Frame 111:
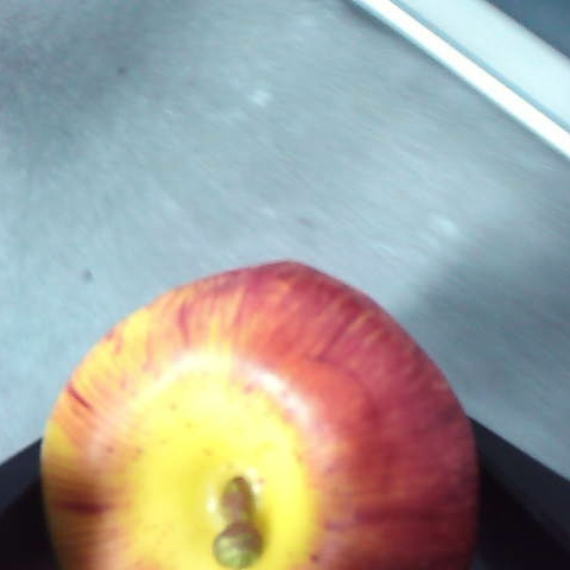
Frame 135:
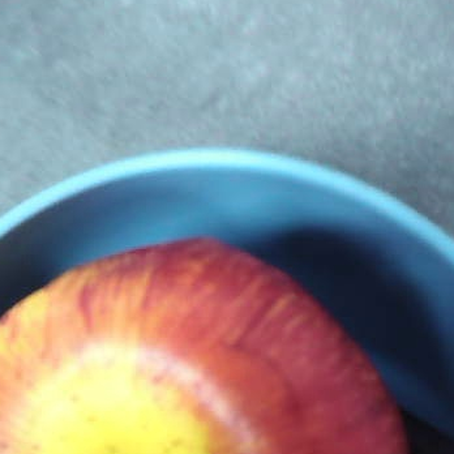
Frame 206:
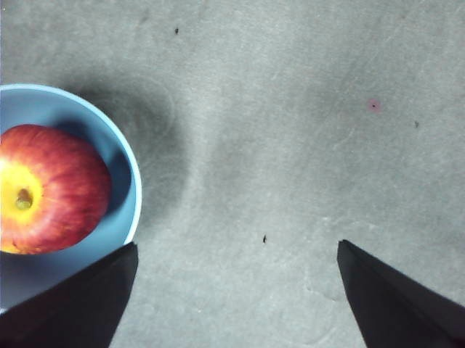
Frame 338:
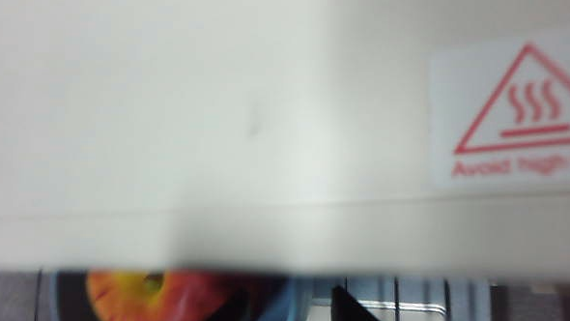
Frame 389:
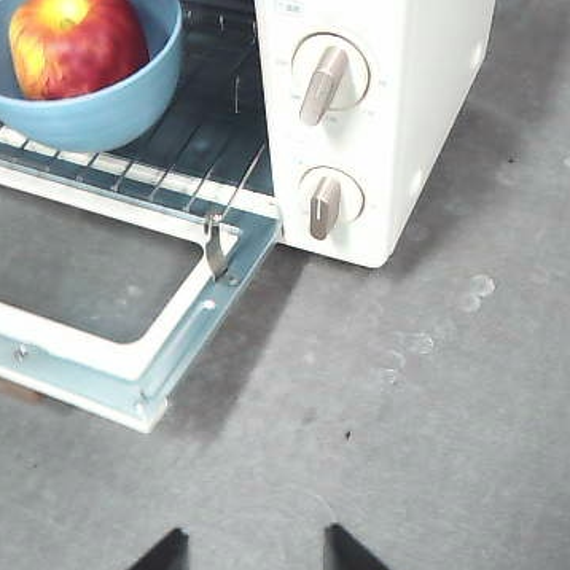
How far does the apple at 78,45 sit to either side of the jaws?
Left by 8.8 centimeters.
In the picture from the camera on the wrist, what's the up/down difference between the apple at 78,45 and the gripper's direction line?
Up by 9.7 centimeters.
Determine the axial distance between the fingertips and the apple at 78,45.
29.7 centimeters.
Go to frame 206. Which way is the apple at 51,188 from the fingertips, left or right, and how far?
Left by 9.5 centimeters.
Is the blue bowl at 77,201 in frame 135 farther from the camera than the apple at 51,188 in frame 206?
No.
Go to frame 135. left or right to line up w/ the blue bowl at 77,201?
Left.
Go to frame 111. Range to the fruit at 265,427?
7.4 centimeters.
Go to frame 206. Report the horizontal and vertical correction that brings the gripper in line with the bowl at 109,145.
Left by 8.9 centimeters, up by 0.9 centimeters.
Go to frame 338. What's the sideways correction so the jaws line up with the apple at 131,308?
Left by 5.7 centimeters.
